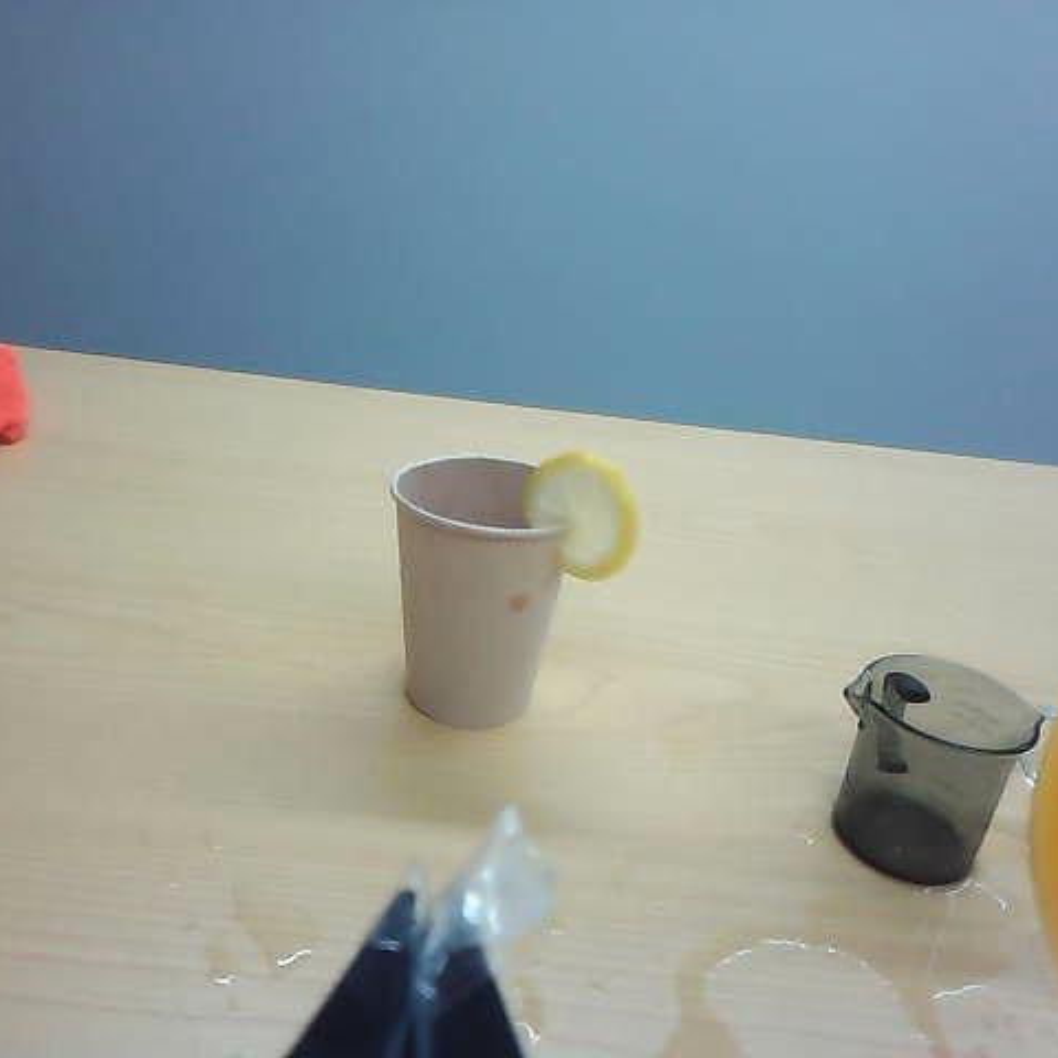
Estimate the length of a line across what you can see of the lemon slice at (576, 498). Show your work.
Physical size ~ 4.7 cm
Edge pixels: (549, 459), (624, 566)
Size in pixels = sqrt((624 - 549)**2 + (566 - 459)**2) = 131 px
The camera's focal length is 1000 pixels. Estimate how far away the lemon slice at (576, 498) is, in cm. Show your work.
Distance from the camera = focal length * physical size / size in pixels = 1000 * 4.7 / 131 = 35.9 cm
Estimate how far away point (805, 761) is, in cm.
40.9
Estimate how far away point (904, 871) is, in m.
0.352
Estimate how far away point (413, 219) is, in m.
0.727
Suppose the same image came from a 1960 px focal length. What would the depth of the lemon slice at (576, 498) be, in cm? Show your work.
Distance from the camera = focal length * physical size / size in pixels = 1960 * 4.7 / 131 = 70.3 cm
